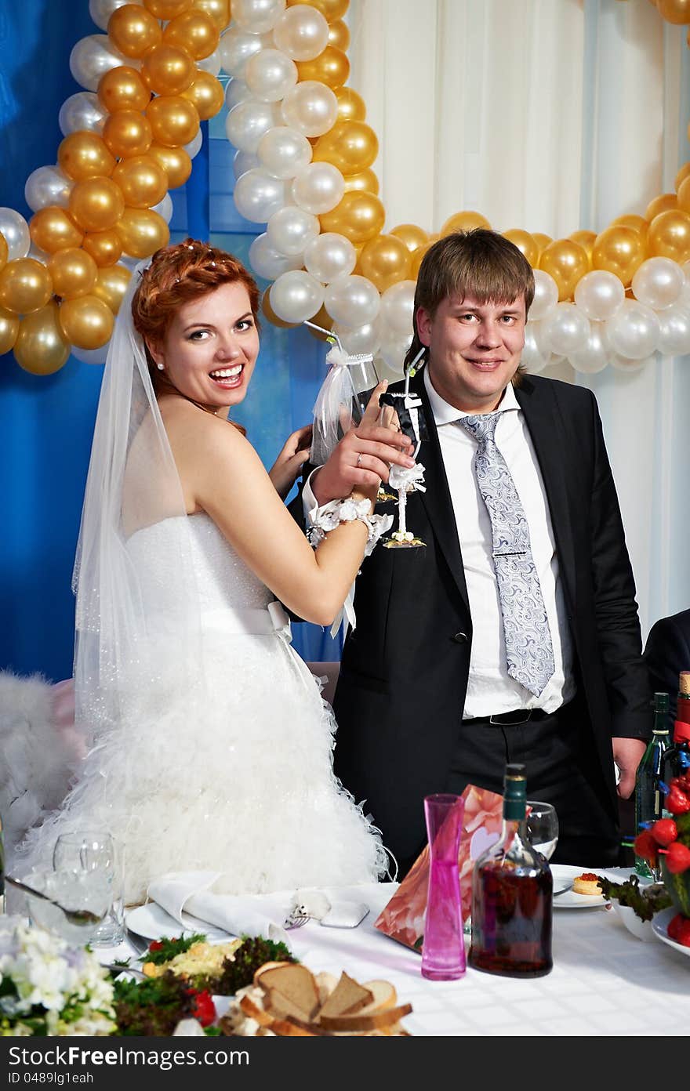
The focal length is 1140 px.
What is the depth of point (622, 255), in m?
3.465
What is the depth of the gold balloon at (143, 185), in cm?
310.4
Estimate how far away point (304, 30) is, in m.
3.184
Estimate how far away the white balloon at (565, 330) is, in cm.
339.6
